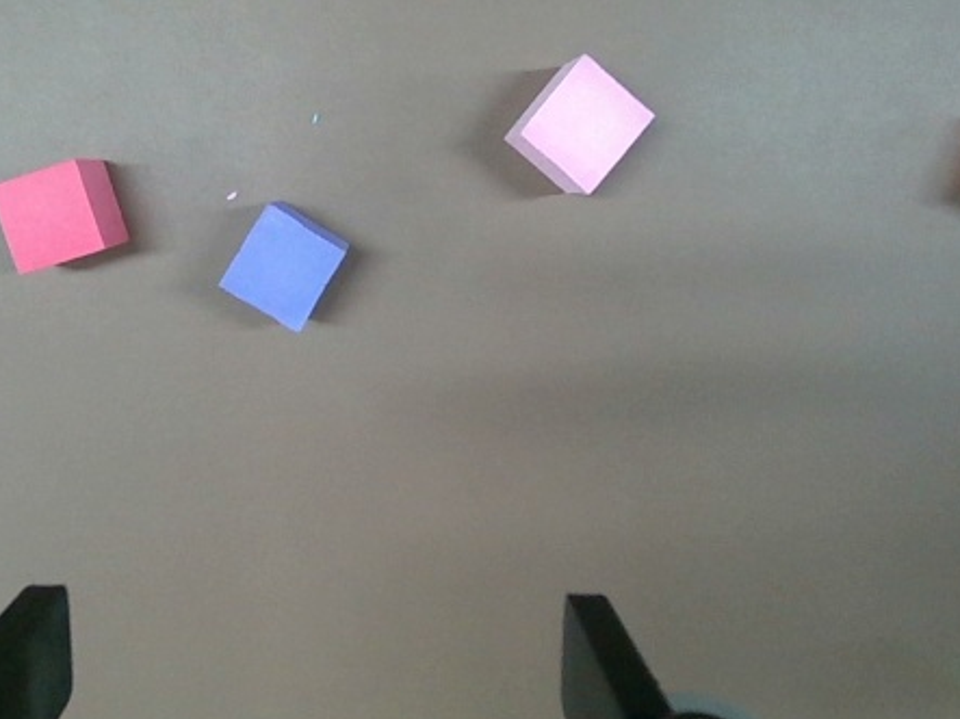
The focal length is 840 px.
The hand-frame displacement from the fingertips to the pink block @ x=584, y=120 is 14.3 centimeters to the right, 15.4 centimeters up and 37.6 centimeters forward.
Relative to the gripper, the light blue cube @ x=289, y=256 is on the left.
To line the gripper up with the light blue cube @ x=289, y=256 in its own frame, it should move 4.2 centimeters to the left and 6.9 centimeters up.
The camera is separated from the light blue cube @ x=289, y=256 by 53.3 centimeters.
